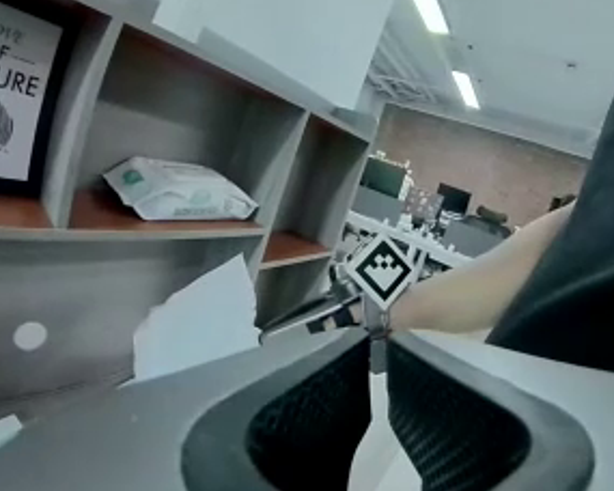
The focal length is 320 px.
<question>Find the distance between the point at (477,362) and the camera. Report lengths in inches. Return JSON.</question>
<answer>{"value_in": 3.3}</answer>
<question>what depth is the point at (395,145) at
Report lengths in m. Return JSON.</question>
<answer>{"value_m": 5.556}</answer>
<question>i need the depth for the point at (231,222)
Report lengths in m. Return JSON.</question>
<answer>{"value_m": 0.514}</answer>
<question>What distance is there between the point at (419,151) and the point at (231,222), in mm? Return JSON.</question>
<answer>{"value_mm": 5452}</answer>
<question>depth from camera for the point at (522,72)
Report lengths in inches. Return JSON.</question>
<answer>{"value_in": 112.4}</answer>
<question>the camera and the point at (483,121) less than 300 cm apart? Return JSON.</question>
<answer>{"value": false}</answer>
